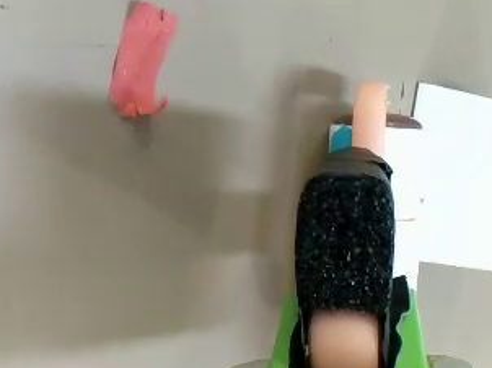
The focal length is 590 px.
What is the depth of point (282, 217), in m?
0.256
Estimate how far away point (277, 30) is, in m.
0.238
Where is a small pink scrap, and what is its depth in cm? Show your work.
Pixel: (140, 56)
Edge pixels: (135, 118), (150, 2)
Size in the image = √((150 − 135)² + (118 − 2)²) = 117 px
True size ≈ 3.9 cm
Distance = focal length × true size / size in the image = 590 × 3.9 / 117 = 19.7 cm
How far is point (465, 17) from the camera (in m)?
0.379
